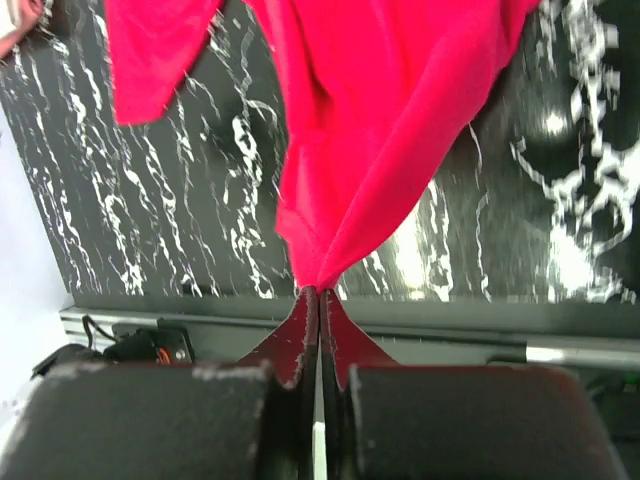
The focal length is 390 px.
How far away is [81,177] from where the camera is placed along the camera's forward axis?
60.9 centimetres

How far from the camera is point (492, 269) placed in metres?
0.320

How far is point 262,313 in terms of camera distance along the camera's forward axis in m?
0.481

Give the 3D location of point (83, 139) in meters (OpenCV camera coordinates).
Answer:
(-0.358, -0.156, 0.576)

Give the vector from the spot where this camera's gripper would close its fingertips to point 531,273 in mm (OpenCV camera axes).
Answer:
(164, 3, 156)

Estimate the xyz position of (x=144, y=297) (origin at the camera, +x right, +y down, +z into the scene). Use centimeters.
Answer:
(-28.0, 8.3, 60.9)

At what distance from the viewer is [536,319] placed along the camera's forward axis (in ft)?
1.037

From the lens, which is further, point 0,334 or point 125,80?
point 0,334

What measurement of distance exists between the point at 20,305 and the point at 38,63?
44.0cm

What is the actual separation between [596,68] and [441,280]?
18.8 cm

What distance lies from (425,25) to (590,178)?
158 mm

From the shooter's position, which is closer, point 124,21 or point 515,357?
point 515,357

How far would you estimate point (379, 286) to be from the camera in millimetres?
380

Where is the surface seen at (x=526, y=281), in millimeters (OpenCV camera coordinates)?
(160, 29, 308)

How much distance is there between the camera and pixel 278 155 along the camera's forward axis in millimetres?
399

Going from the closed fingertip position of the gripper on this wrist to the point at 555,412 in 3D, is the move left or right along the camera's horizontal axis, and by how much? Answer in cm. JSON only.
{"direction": "right", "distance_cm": 2.1}

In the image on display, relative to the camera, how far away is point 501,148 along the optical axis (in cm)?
29.2

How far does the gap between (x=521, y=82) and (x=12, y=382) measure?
920 millimetres

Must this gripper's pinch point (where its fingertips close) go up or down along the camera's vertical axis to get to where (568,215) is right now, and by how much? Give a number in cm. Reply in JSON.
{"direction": "up", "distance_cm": 4.0}

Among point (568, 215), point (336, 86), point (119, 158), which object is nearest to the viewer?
point (568, 215)

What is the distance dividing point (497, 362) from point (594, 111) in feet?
0.688

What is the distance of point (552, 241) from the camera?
0.291 meters

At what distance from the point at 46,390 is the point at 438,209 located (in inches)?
12.70

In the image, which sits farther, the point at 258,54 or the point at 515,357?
the point at 258,54

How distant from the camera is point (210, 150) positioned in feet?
1.469

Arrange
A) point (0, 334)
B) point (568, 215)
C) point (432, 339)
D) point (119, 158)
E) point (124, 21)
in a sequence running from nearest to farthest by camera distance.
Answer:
point (568, 215)
point (432, 339)
point (124, 21)
point (119, 158)
point (0, 334)

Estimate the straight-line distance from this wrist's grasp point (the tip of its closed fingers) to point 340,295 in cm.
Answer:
26.1
